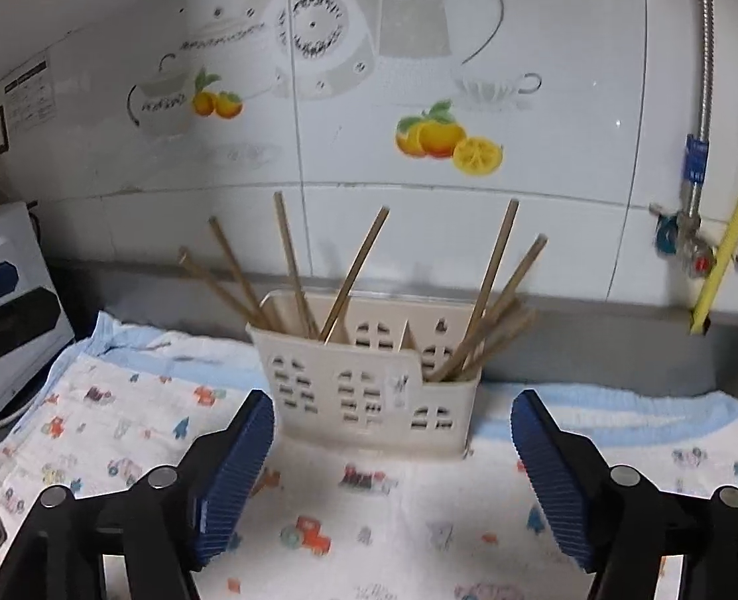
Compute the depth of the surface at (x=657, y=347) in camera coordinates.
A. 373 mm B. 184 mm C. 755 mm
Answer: A
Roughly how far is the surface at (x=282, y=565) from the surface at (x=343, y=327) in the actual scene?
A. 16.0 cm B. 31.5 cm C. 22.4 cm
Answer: C
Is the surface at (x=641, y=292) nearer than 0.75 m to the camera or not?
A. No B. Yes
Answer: B
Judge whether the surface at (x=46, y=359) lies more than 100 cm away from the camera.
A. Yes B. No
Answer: B
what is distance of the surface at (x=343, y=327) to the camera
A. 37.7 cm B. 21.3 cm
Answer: A
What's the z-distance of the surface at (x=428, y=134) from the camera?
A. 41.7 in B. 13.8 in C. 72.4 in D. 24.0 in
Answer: B
